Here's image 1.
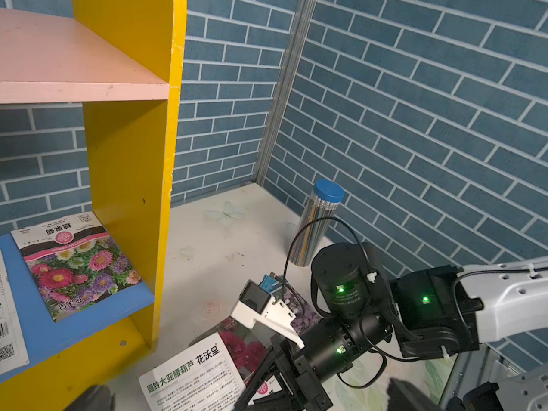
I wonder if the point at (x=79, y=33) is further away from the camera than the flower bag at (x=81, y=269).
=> no
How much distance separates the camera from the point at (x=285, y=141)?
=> 95.0cm
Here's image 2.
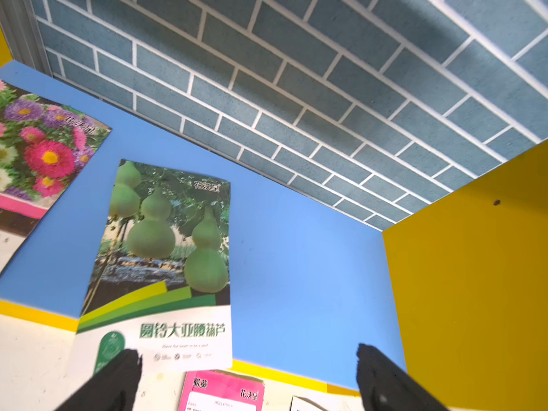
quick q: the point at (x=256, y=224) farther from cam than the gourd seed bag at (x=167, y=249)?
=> yes
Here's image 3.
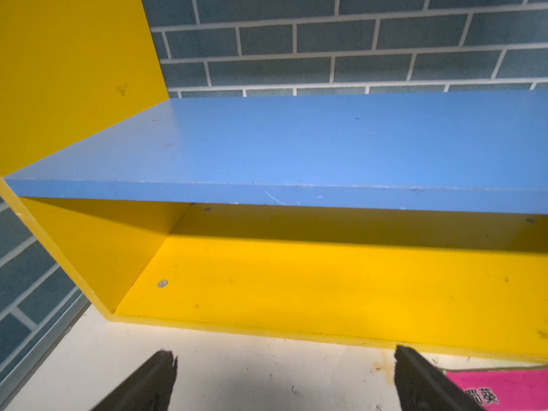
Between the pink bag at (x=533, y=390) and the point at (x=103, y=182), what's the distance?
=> 30.8cm
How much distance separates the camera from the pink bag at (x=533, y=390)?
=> 14.7cm
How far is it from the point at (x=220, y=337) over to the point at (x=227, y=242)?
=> 10.4cm
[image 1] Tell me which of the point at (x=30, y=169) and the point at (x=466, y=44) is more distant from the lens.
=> the point at (x=466, y=44)
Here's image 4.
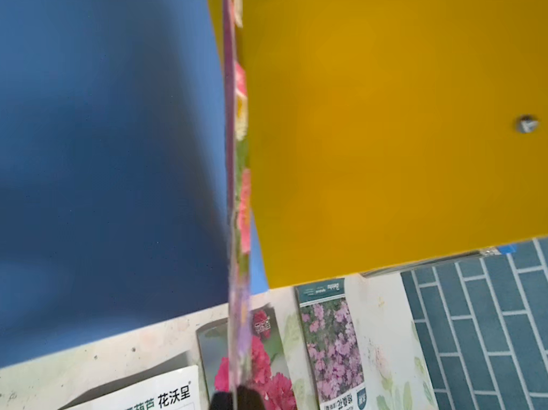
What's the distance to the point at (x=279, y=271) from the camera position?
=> 19.8cm
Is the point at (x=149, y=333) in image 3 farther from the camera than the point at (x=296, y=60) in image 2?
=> no
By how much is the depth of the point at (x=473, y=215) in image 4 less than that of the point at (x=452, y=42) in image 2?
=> 18.0cm
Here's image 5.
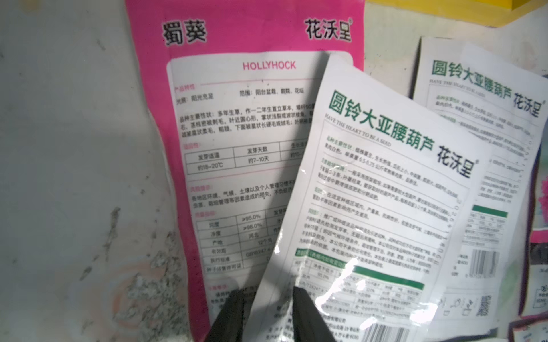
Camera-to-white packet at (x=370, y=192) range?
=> 10.1cm
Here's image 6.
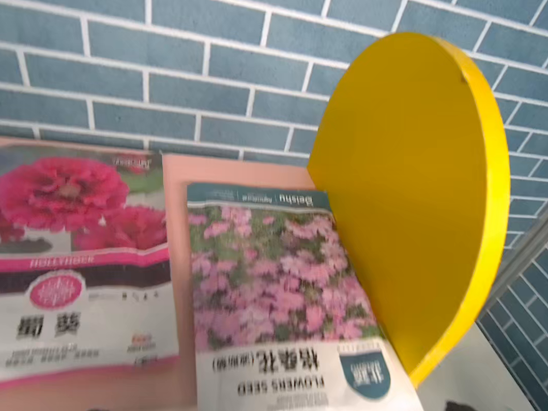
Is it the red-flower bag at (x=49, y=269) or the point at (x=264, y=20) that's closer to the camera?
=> the red-flower bag at (x=49, y=269)
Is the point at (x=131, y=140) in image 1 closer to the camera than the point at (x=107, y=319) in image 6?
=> no
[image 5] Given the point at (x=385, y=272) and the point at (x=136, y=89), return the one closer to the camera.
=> the point at (x=136, y=89)
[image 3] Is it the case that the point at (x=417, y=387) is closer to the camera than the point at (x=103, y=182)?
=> yes
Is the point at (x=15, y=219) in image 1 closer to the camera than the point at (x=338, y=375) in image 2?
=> no
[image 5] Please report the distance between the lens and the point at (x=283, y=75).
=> 9.1cm
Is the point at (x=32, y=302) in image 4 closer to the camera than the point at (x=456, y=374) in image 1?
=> yes
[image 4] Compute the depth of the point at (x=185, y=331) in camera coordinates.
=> 31.7cm
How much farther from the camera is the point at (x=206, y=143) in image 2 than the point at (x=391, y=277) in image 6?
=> 26.2cm
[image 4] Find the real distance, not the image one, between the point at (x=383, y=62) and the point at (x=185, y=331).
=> 26.0cm
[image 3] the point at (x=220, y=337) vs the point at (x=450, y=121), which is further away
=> the point at (x=220, y=337)
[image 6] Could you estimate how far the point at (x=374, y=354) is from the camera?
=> 19.0cm
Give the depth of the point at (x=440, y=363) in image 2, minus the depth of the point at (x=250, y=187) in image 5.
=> 14.4cm
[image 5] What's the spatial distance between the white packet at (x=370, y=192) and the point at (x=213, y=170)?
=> 8.1cm
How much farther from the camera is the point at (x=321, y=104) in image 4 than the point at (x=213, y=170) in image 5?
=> 8.9cm
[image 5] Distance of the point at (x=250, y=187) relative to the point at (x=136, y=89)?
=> 6.3cm
